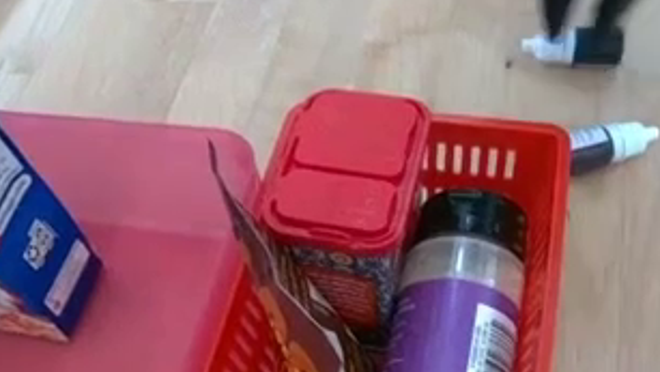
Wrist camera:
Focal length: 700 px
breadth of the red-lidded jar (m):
0.052
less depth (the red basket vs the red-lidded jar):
red-lidded jar
